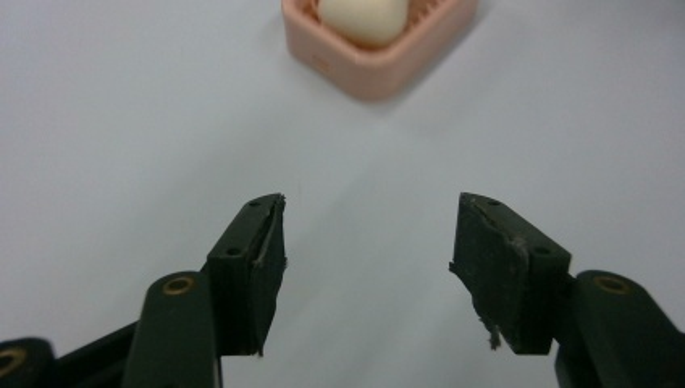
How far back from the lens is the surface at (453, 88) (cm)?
I'd estimate 22.3 centimetres.
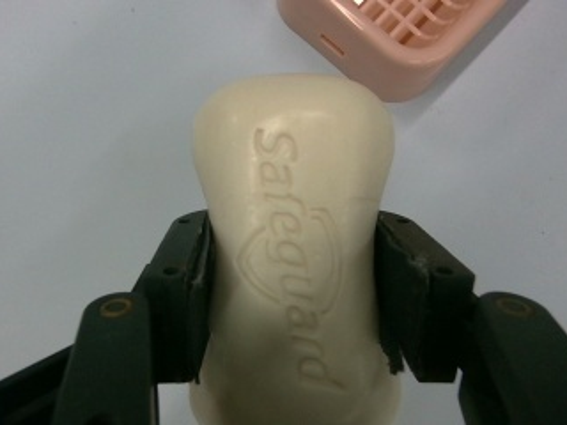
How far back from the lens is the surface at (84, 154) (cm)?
I'd estimate 17.7 centimetres.
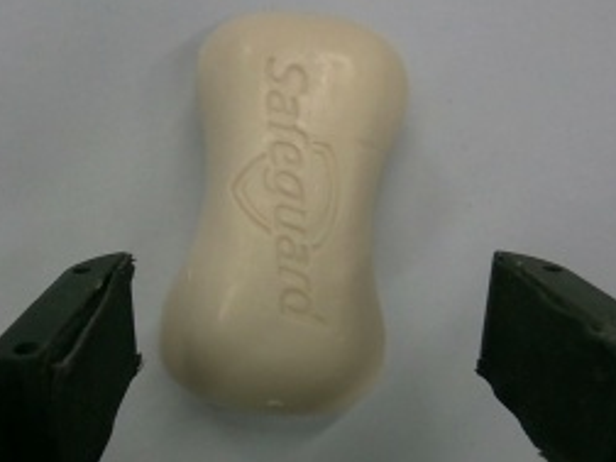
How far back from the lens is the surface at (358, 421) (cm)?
I'd estimate 13.9 centimetres.
